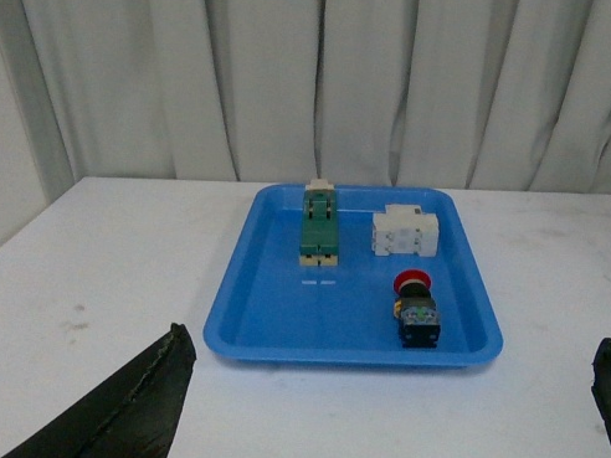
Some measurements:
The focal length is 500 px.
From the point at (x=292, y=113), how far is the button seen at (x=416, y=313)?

Best guess: 34.9 centimeters.

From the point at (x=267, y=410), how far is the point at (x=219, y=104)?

Best guess: 43.4 centimeters.

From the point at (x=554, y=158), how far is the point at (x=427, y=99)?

Best guess: 21.0 centimeters.

